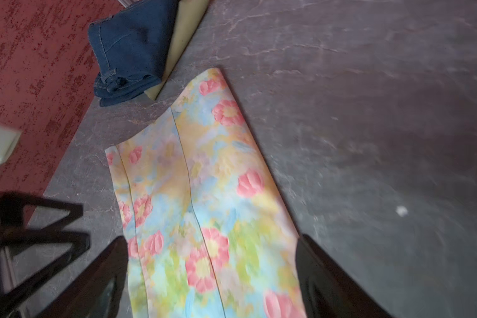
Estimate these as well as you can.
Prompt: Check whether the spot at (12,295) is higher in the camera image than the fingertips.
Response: no

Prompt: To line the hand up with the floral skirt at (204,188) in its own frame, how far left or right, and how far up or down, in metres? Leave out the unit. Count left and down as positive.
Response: 0.007, 0.100

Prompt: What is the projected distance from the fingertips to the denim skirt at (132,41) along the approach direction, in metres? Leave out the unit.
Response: 0.391

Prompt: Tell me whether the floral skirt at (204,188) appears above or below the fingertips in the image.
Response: above

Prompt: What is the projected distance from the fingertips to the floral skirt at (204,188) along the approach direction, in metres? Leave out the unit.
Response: 0.152

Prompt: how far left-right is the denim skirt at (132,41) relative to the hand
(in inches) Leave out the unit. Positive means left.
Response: 6.2

